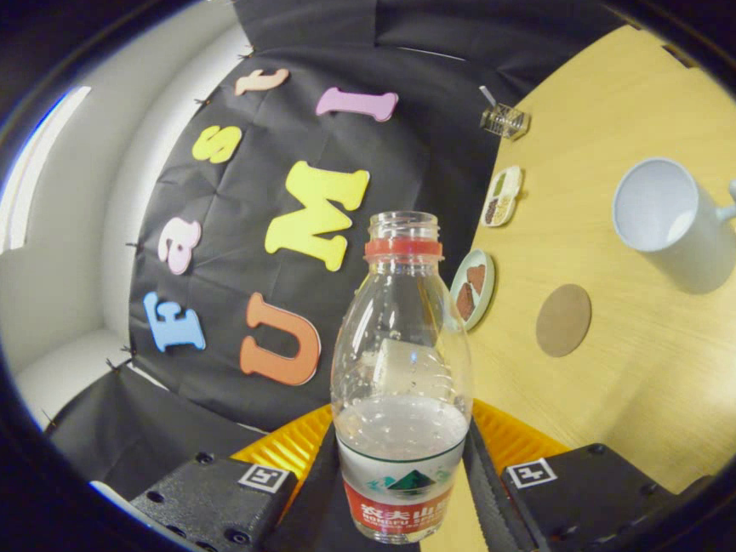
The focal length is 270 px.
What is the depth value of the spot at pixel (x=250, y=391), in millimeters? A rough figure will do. 867 mm
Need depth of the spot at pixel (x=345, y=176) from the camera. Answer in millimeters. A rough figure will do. 835 mm
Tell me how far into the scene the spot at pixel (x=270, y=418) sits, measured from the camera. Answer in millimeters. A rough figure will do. 860 mm
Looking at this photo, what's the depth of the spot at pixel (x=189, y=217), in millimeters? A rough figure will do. 868 mm
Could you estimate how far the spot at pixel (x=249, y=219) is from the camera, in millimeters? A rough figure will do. 860 mm
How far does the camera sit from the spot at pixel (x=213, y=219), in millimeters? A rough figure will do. 865 mm
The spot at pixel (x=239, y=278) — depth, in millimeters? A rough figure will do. 869 mm
